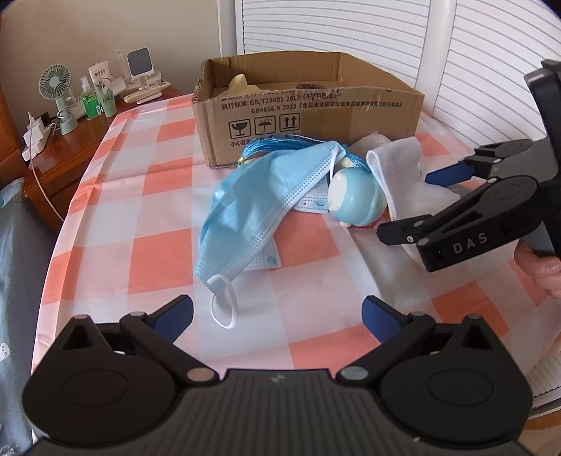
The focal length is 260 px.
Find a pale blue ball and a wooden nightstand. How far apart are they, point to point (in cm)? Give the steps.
Pale blue ball: pixel (354, 200), depth ≈ 17.9 cm
Wooden nightstand: pixel (70, 140), depth ≈ 47.0 cm
Offset in the image plane ≈ 61.0 cm
Depth offset = 47.0 - 17.9 = 29.1 cm
Total distance = sqrt(offset in the image plane^2 + depth offset^2) = sqrt(61.0^2 + 29.1^2) = 67.6 cm
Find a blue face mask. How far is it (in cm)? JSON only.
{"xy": [259, 196], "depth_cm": 20.1}
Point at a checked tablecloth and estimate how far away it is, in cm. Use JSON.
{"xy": [140, 225], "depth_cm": 21.5}
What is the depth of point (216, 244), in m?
0.173
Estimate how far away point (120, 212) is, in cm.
22.5
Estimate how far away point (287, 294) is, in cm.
17.3
